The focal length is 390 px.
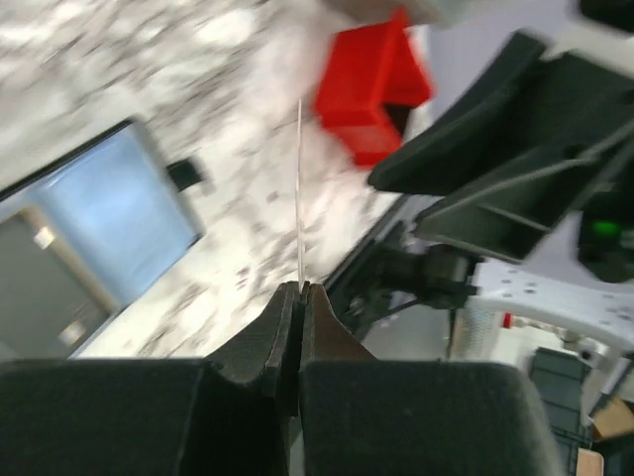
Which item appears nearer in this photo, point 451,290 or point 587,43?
point 451,290

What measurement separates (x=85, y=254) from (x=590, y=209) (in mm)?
333

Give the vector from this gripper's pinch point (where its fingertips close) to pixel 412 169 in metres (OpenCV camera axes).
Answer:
(0.056, -0.058, 0.059)

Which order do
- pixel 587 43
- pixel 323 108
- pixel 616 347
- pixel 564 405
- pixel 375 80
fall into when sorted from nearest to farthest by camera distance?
pixel 375 80, pixel 323 108, pixel 616 347, pixel 587 43, pixel 564 405

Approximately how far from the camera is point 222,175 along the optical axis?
328mm

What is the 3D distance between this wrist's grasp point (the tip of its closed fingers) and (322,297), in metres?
0.027

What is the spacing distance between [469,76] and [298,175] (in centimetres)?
44.3

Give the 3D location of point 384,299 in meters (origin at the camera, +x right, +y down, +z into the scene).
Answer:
(0.104, 0.092, 0.628)

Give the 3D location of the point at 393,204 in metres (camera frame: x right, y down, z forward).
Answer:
(0.121, -0.063, 0.640)

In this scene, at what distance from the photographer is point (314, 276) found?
0.470 meters

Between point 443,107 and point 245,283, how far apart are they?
0.544m

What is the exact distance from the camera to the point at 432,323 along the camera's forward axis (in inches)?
36.52

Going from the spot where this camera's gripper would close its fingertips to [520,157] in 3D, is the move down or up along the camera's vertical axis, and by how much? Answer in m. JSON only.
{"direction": "up", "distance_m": 0.059}

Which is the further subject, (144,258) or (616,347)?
(616,347)

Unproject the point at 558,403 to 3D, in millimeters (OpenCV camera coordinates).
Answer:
(1504, 1013, 2428)

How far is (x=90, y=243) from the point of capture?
23.5cm

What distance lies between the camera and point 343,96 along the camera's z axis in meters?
0.397

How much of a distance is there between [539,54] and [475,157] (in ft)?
0.198

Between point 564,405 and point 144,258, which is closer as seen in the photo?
point 144,258

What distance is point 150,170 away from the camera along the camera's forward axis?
0.879 ft

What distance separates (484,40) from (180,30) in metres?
0.546

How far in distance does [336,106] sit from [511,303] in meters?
0.324

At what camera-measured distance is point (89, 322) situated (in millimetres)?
241

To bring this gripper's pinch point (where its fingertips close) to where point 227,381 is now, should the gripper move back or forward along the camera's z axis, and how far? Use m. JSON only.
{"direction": "back", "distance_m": 0.108}

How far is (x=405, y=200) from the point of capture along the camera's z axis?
0.676 meters

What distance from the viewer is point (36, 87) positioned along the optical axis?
0.685ft

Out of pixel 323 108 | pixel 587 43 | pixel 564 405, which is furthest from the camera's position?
pixel 564 405
